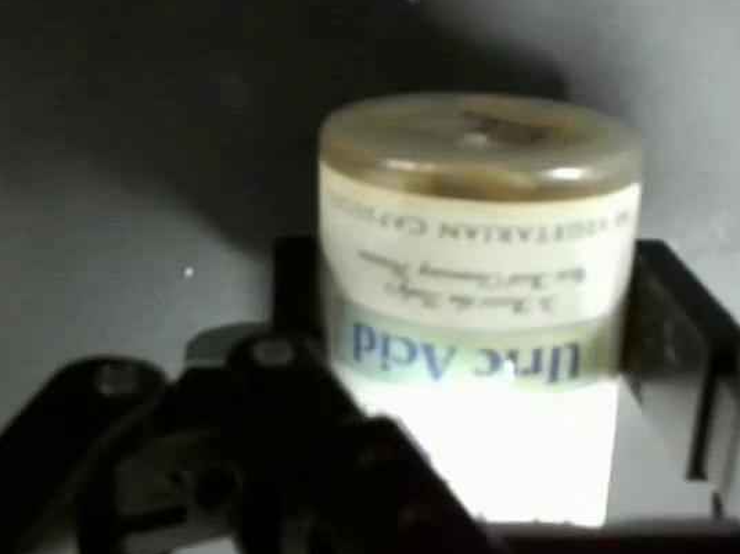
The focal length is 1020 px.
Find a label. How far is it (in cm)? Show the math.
Position in the image: (492, 267)
Opposite edges: (321, 243), (630, 263)
Apparent size = sqrt((630 - 321)^2 + (263 - 243)^2) = 310 px
True size ≈ 4.5 cm
Depth = focal length * true size / apparent size = 1020 * 4.5 / 310 = 14.8 cm
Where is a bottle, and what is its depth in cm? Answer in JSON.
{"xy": [481, 187], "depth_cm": 13.8}
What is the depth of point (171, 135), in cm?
18.4
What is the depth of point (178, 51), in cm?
18.0
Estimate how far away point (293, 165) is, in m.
0.19
